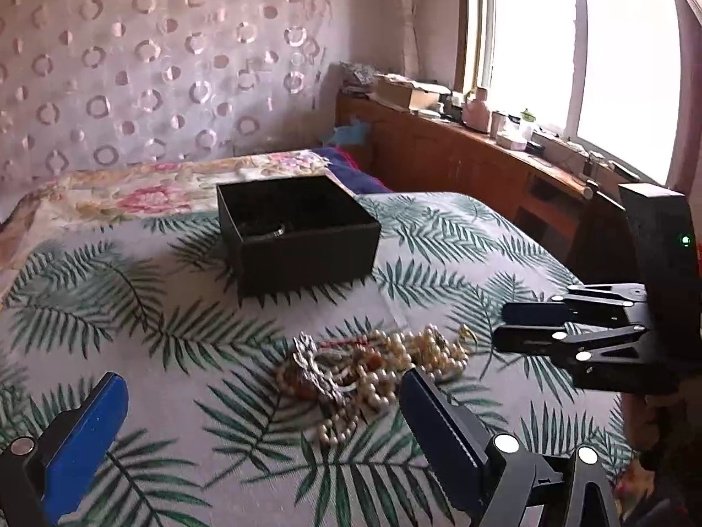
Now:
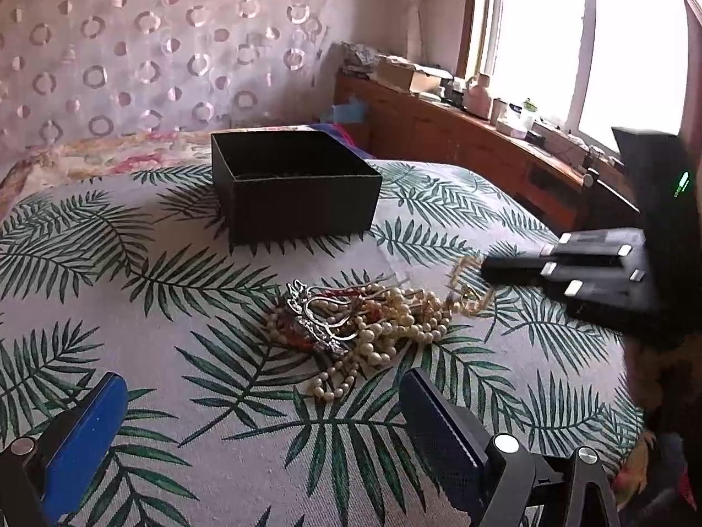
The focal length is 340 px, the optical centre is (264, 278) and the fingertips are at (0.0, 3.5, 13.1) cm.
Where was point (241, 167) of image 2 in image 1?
[247, 221]
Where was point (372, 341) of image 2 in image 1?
[373, 383]
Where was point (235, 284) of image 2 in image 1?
[245, 337]
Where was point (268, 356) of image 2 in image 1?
[278, 406]
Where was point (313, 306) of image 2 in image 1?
[318, 357]
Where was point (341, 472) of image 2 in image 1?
[344, 508]
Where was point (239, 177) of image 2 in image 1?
[246, 236]
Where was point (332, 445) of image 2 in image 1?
[336, 484]
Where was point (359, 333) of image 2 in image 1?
[360, 381]
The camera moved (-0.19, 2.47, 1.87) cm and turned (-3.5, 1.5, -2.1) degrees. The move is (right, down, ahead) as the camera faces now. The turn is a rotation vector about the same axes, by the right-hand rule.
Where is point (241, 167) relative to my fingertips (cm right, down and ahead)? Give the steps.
Same point in image 1: (247, 221)
Lens distortion: too large to triangulate
Estimated depth ~ 34.5 cm
Right of the camera ~ -2.4 cm
Down from the camera ~ -11.6 cm
From the fingertips = (right, down, depth) - fingertips = (-2.4, -11.6, 34.5) - (0.0, 3.5, 13.1) = (-2.4, -15.1, 21.4) cm
Between the fingers? no
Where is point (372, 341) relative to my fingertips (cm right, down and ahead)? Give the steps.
Same point in image 1: (373, 383)
Lens distortion: too large to triangulate
Estimated depth ~ 19.1 cm
Right of the camera ~ 6.4 cm
Down from the camera ~ 3.7 cm
From the fingertips = (right, down, depth) - fingertips = (6.4, 3.7, 19.1) - (0.0, 3.5, 13.1) = (6.4, 0.2, 6.0) cm
Between the fingers? no
